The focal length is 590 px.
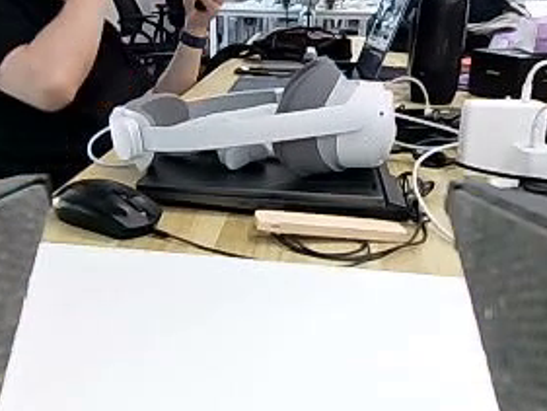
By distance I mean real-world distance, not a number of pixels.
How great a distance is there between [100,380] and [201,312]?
86 mm

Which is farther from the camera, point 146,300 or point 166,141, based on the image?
point 166,141

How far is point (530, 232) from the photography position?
7.6 cm

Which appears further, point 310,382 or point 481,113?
point 481,113

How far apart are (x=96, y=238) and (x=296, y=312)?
0.21 metres

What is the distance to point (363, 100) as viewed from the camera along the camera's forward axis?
1.860ft

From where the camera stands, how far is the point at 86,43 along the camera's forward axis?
2.861ft

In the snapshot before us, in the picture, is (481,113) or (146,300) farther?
(481,113)

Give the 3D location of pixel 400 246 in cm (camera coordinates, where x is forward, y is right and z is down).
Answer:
(51.2, 10.8, 3.4)

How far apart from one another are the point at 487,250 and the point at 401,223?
0.47 metres

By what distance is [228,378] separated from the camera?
1.089ft

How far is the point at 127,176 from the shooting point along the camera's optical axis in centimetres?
66.1

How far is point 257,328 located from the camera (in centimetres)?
38.2

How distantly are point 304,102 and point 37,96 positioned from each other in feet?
1.56

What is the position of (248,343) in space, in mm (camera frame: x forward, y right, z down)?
(365, -16, 85)

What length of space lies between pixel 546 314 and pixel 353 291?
0.36 m

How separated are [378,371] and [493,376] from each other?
269 mm

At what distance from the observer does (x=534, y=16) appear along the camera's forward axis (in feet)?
3.76

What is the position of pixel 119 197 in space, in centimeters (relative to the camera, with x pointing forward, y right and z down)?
(52.8, -14.0, -0.8)

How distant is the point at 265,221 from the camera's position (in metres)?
0.51

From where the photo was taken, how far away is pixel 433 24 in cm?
108.6
